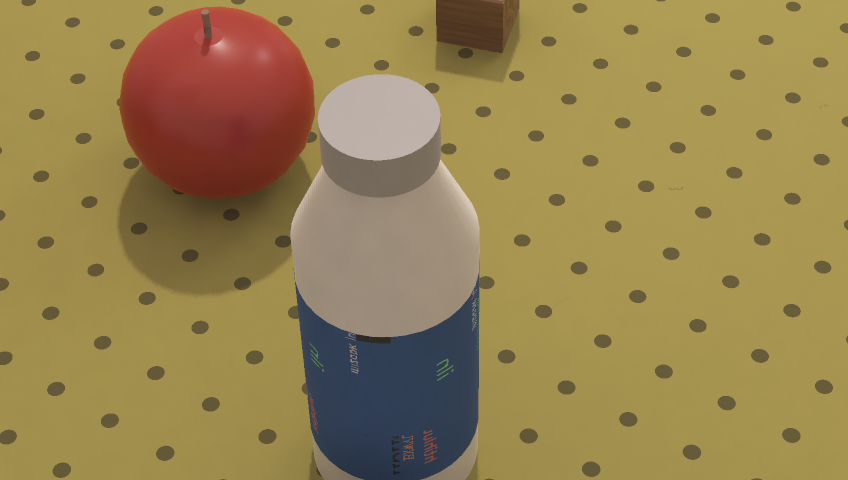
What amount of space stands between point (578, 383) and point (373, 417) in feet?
0.29

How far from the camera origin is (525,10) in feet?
2.24

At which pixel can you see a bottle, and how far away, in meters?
(388,291), 0.465 meters

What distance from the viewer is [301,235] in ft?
1.55

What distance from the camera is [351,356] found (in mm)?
485

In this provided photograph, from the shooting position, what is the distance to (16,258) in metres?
0.60

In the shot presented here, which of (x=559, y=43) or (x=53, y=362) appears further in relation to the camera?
(x=559, y=43)

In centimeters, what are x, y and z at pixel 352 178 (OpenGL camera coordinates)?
(-1.7, 1.5, -44.8)

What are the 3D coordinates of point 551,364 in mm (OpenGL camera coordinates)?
(39, -39, -572)

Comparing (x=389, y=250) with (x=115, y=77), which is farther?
(x=115, y=77)

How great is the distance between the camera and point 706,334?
0.58m

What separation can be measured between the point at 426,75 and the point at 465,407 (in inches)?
6.99

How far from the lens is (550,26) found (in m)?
0.68

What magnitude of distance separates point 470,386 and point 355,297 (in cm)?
6.2

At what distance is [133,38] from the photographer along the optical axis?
676 mm

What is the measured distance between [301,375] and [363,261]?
0.12 metres

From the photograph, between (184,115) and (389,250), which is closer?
(389,250)

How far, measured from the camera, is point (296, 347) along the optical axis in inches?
22.77
